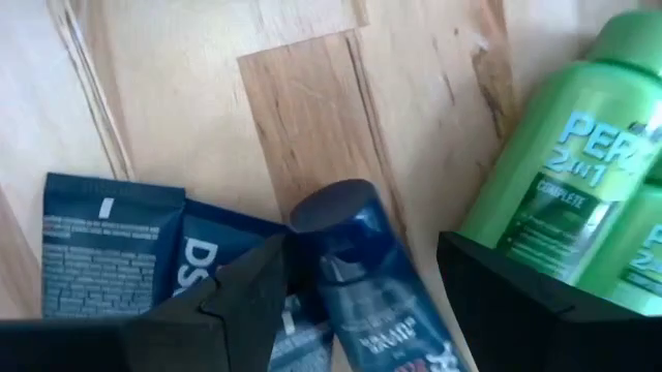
<question>If this photo were mirrored horizontally, which would appear on the right, the small dark blue tube at x=361, y=270 or the flat glossy packet at x=109, y=243?</question>
<answer>the flat glossy packet</answer>
<question>Suppose a hand presses on the camera-view right side of the flat glossy packet at x=109, y=243 and shoves it sideways; will the flat glossy packet at x=109, y=243 go toward the gripper or away from the gripper?</question>
<answer>away from the gripper</answer>
